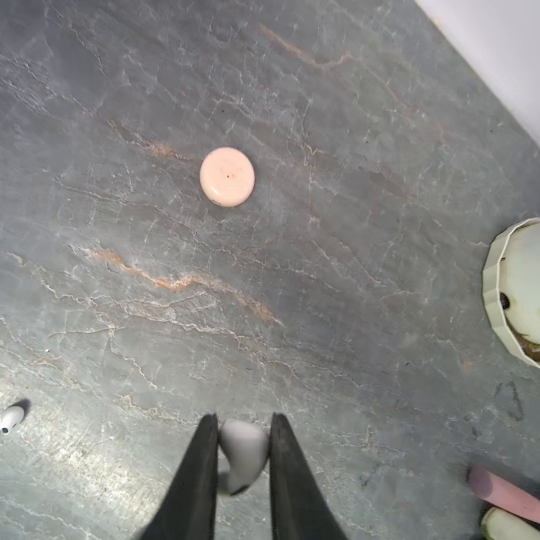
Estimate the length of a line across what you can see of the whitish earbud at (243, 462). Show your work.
Actual size ≈ 2.3 cm
Edges: (243, 491), (244, 421)
Apparent size = √((244 - 243)² + (491 - 421)²) = 70 px
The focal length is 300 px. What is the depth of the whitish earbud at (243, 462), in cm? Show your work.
Depth = focal length · actual size / apparent size = 300 · 2.3 / 70 = 9.9 cm
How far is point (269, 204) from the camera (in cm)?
29.4
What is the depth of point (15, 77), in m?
0.25
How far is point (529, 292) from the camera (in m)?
0.32
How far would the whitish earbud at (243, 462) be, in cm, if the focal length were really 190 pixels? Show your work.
Depth = focal length · actual size / apparent size = 190 · 2.3 / 70 = 6.2 cm
